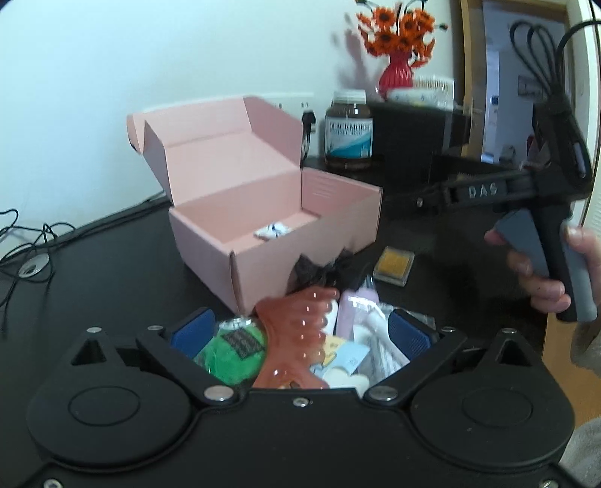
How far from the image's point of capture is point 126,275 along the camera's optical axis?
24.9 centimetres

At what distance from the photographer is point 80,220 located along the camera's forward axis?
368 millimetres

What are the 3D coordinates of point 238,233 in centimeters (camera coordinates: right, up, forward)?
(-6.8, 1.2, 30.4)

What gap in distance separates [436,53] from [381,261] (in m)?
1.346

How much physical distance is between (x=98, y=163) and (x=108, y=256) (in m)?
0.202

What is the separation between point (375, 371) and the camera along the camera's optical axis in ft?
0.471

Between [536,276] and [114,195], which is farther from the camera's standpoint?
[114,195]

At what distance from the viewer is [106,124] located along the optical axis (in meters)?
0.351

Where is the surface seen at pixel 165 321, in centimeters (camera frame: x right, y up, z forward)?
(-10.5, -6.0, 19.5)

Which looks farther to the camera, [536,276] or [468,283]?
[468,283]

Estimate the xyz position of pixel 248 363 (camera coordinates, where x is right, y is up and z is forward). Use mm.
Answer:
(-28, -64, 139)

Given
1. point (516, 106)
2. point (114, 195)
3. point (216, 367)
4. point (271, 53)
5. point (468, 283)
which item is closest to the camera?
point (216, 367)

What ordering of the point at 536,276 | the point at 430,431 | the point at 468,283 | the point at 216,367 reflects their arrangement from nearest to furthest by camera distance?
1. the point at 430,431
2. the point at 216,367
3. the point at 536,276
4. the point at 468,283

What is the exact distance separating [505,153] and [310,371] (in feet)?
16.246

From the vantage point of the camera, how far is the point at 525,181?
0.140 m

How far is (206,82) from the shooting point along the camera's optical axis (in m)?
0.446

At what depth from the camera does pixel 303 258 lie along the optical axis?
20.9 centimetres

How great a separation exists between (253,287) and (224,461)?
0.156 meters

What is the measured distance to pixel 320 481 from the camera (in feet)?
0.115

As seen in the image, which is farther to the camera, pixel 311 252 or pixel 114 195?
pixel 114 195

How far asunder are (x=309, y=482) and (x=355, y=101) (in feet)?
1.867

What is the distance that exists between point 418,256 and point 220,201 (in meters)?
0.210

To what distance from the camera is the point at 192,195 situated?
25.9 cm
